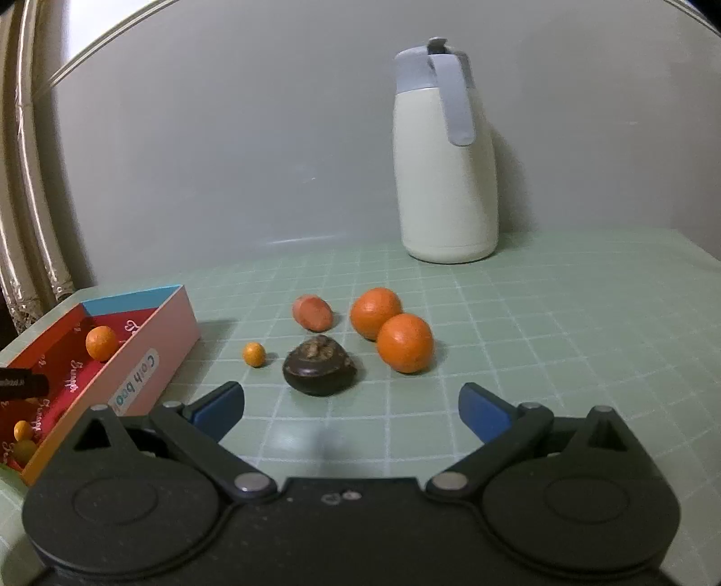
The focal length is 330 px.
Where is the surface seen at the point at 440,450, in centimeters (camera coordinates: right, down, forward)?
(4.7, 7.7, 16.4)

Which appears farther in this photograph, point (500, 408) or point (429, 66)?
point (429, 66)

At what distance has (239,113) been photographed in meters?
0.45

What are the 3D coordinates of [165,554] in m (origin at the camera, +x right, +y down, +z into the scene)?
(-0.028, 0.037, 0.034)

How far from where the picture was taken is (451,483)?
0.06 metres

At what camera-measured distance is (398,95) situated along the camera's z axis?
0.34 metres

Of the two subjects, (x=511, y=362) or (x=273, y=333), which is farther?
(x=273, y=333)

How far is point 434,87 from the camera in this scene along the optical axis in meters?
0.30

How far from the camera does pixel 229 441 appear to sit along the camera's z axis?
18.9 cm

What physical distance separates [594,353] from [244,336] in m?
0.30

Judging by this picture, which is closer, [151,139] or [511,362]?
[511,362]

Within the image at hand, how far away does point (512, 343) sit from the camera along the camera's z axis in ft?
0.77

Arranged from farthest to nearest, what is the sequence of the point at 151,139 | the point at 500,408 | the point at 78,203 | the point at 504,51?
the point at 78,203 > the point at 151,139 > the point at 504,51 > the point at 500,408

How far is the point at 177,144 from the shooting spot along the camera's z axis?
48.2cm

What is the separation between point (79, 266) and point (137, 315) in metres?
0.54

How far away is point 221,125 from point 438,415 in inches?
20.65

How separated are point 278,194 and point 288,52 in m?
0.24

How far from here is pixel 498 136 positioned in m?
0.42

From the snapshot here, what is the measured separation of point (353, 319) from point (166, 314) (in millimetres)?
160

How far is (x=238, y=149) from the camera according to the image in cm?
47.8

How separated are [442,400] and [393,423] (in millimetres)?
36

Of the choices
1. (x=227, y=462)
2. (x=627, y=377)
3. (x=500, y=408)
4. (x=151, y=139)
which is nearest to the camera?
(x=227, y=462)

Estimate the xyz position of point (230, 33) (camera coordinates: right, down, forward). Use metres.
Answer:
(-0.200, -0.447, 0.386)
